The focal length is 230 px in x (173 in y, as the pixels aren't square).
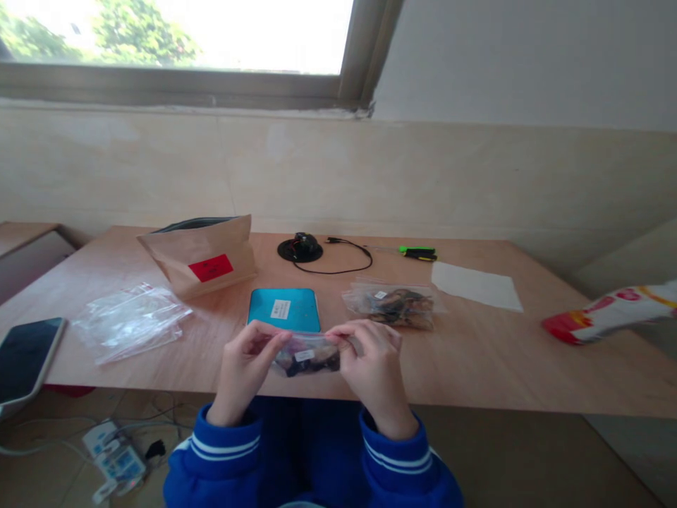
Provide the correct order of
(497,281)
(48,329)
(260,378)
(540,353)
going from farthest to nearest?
(497,281), (540,353), (48,329), (260,378)

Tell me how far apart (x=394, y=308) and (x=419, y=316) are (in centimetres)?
5.5

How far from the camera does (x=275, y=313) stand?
398 mm

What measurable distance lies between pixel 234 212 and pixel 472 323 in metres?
0.643

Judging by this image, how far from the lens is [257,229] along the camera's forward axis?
62.3cm

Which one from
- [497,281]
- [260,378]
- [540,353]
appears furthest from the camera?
[497,281]

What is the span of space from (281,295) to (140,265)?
0.363m

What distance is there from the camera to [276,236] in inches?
25.12

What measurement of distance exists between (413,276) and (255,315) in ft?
1.300

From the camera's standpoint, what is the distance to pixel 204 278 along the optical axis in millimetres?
374

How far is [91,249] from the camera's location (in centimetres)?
45.9

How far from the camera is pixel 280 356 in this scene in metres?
0.289

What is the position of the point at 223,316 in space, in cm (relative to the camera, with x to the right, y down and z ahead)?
(-22.4, 16.2, 40.1)

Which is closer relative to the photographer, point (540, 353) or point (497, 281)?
point (540, 353)

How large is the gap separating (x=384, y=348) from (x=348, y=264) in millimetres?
359

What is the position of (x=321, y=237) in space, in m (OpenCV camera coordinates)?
(-0.054, -0.064, 0.672)

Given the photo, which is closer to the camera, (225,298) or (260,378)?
(260,378)

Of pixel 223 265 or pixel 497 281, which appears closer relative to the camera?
pixel 223 265

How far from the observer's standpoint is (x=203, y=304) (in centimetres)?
41.5

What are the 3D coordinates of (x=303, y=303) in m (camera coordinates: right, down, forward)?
(-0.070, 0.128, 0.431)

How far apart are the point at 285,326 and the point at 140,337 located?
248 millimetres

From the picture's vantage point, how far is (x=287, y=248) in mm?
599

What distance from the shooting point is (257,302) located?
41.3cm
